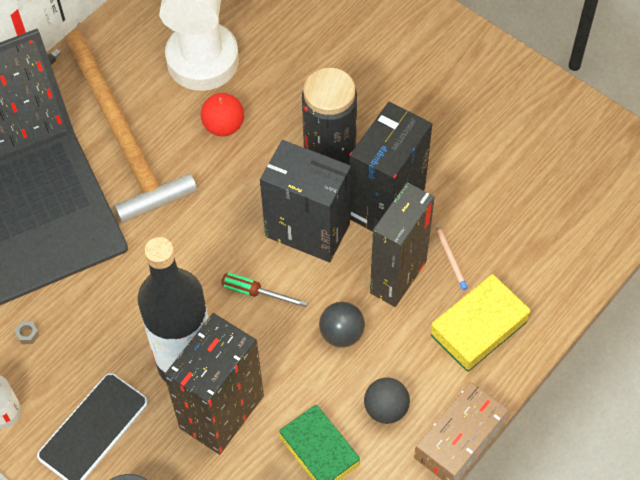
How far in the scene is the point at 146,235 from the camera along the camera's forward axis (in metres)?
1.793

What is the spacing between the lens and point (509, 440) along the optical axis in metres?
2.622

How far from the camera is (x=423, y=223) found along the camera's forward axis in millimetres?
1637

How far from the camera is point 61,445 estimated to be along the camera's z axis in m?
1.642

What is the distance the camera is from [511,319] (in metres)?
1.688

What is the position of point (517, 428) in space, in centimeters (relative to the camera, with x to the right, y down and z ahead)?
(38.9, 37.2, 263.4)

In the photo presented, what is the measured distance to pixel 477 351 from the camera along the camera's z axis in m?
1.667

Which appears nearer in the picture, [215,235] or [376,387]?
[376,387]

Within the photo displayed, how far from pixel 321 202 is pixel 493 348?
0.291 m

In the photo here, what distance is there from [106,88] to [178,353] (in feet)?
1.553

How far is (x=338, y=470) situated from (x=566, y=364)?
119.2 centimetres

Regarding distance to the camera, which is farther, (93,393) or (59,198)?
(59,198)

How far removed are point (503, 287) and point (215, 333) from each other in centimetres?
39.9

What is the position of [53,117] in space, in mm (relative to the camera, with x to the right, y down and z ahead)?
(-364, -167, 1824)

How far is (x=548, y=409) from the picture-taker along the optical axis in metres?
2.652

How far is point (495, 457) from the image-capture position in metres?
2.605
